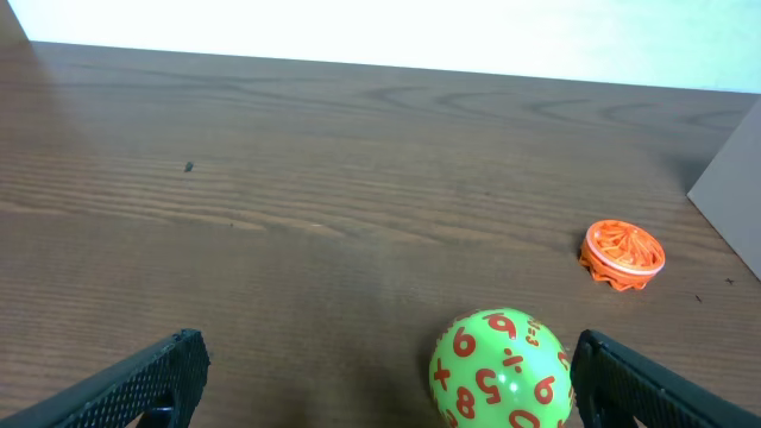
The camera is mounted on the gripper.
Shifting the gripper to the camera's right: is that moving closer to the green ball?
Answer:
Yes
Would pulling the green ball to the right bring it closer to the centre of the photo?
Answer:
No
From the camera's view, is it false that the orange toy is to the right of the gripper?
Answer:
No
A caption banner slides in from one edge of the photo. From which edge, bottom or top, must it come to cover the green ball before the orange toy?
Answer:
Bottom
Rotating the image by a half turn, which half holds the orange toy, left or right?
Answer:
Left
